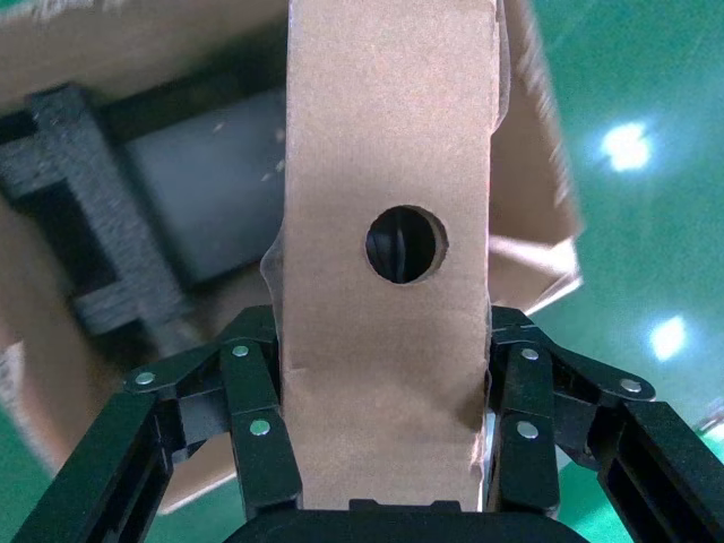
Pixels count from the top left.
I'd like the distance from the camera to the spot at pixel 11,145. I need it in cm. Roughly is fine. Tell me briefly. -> Around 39 cm.
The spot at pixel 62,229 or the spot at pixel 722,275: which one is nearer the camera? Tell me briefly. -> The spot at pixel 62,229 is closer.
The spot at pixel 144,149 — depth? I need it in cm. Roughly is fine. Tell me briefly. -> 52 cm from the camera.
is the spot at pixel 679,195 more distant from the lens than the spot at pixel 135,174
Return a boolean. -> True
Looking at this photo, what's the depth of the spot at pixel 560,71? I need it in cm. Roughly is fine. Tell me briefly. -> Its depth is about 57 cm.
